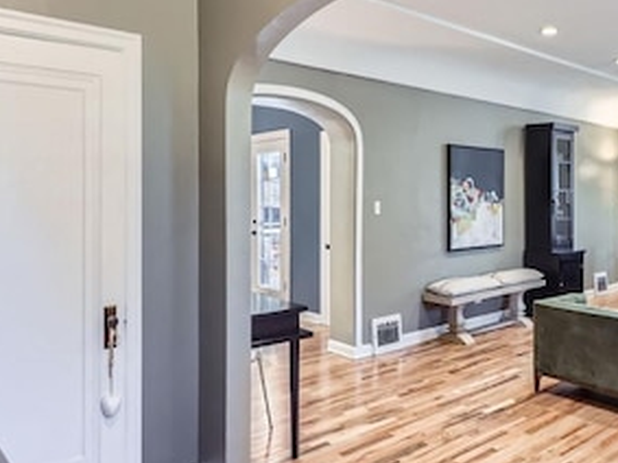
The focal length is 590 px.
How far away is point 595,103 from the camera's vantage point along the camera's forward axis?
7431mm

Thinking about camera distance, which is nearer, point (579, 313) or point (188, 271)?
point (188, 271)

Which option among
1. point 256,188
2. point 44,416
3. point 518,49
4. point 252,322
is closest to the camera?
point 44,416

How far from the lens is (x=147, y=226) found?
8.74ft

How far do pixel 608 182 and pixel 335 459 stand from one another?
22.1 ft

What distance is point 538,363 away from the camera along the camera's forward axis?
160 inches

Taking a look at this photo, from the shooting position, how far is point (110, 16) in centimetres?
252

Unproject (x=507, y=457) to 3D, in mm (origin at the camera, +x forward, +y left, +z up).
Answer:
(3075, -1060, -1185)

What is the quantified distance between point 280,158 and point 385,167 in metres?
1.88

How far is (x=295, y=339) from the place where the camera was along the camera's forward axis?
10.4 feet

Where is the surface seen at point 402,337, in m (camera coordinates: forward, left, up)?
(5.53, -0.91, -0.98)

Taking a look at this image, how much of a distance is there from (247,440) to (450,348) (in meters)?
3.07

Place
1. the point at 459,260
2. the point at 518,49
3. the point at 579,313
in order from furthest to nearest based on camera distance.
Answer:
1. the point at 459,260
2. the point at 518,49
3. the point at 579,313

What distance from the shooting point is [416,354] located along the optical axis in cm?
525

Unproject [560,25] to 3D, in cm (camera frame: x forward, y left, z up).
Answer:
(429, -194, 158)

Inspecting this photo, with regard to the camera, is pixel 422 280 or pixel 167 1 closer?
pixel 167 1

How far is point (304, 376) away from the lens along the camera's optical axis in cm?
473

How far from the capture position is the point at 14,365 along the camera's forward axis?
2410 mm

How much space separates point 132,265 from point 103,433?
709 mm

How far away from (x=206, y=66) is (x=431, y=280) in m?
3.74

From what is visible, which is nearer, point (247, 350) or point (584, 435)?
point (247, 350)

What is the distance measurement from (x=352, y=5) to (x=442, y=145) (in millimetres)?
2203

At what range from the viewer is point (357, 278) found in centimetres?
523
